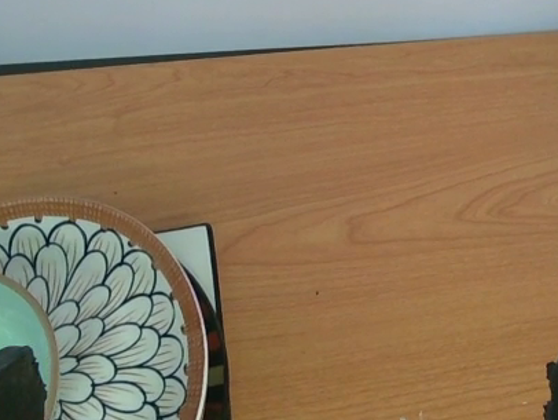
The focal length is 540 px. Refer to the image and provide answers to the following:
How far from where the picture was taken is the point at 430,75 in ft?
1.658

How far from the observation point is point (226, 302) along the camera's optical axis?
1.276 feet

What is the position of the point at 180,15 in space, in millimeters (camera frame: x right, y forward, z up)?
(-91, 489, 179)

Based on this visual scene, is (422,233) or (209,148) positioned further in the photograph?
(209,148)

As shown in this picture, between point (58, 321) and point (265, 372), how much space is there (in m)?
0.136

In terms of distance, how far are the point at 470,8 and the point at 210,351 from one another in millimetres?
412

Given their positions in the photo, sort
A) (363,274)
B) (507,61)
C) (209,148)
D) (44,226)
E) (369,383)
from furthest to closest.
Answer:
(507,61) → (209,148) → (363,274) → (369,383) → (44,226)

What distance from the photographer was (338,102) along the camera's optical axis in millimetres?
485

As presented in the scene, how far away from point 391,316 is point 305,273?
0.068m

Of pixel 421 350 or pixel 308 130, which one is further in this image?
pixel 308 130

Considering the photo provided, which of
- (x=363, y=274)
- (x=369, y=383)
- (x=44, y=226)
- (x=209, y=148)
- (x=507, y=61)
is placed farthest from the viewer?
(x=507, y=61)

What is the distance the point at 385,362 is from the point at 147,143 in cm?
25.7

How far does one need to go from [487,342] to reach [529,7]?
0.348 metres

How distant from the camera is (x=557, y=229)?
0.427m

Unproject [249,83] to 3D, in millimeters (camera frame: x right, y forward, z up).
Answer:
(-27, 492, 117)

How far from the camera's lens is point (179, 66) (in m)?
0.499

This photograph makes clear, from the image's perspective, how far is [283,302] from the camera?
1.281 feet

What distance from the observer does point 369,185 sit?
0.442 m

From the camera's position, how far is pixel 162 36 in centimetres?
50.8

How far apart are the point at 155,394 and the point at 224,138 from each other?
0.229 meters

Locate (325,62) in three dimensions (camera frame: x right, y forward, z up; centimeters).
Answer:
(4.4, 50.9, 14.1)

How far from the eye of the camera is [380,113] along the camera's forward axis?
1.574 feet

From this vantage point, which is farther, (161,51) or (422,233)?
(161,51)
